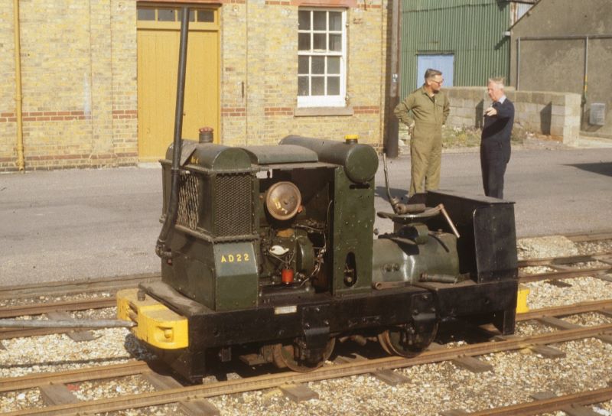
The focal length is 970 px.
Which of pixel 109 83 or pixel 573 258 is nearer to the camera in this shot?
pixel 573 258

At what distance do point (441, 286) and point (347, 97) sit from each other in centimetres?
1321

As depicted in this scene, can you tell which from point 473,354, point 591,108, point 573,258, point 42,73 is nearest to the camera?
point 473,354

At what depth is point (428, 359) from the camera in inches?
287

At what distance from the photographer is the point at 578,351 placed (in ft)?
25.7

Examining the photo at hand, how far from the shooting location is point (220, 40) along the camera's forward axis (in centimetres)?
1855

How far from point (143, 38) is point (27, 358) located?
11.6m

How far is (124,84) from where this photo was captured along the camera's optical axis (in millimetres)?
17797

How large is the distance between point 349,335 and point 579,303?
3.22 meters

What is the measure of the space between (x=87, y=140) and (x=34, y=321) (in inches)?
450

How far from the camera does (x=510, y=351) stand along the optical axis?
303 inches

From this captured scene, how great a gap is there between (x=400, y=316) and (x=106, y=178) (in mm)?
10721

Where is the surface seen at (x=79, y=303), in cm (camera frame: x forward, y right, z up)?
(874, -204, -86)

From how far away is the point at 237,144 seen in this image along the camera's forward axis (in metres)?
19.1

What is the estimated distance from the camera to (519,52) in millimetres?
30094

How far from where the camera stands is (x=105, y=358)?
7.38 m

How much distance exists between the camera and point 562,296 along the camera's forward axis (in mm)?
9789

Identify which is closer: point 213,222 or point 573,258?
point 213,222

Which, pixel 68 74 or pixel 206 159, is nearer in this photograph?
pixel 206 159

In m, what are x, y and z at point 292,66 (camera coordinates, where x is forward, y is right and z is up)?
(19.33, -0.27, 2.82)

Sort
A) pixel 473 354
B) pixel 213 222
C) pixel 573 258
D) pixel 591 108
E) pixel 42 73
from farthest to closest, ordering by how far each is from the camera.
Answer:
pixel 591 108 > pixel 42 73 > pixel 573 258 > pixel 473 354 > pixel 213 222

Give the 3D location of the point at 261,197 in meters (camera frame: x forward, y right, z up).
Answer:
(6.79, -0.31, 0.07)

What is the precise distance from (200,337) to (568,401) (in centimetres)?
246
